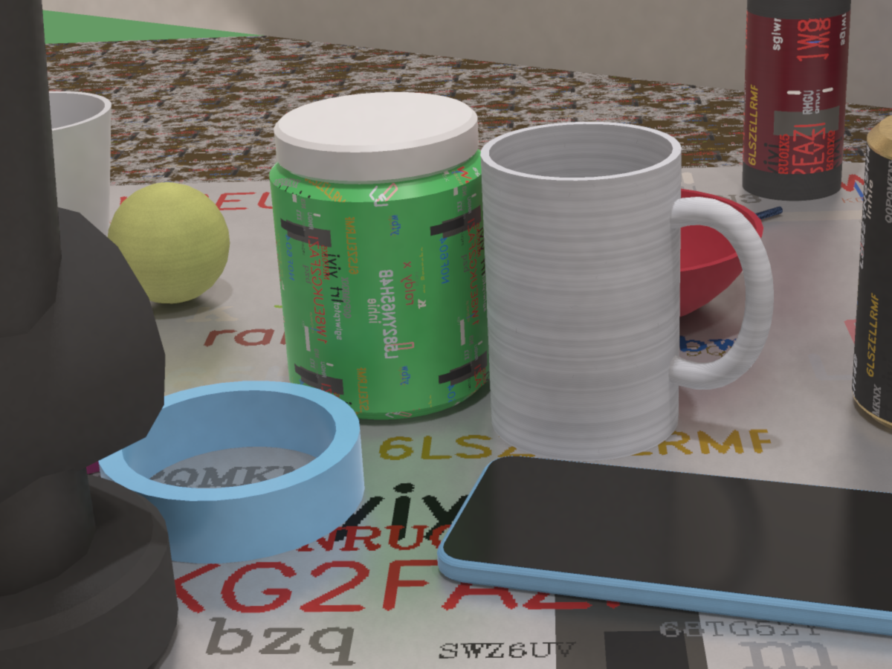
line length the jar @ (382, 251) to the ball @ (172, 241) ... 6.3 inches
dist the spot at (381, 79) to the mug @ (598, 288) ... 159.1 inches
the spot at (619, 504) z distance from camera ... 21.0 inches
closer to camera (the jar @ (382, 251) vs the ball @ (172, 241)) ... the jar
the mug @ (598, 288) depth estimate ... 21.8 inches
the spot at (381, 79) z-depth ... 178.1 inches
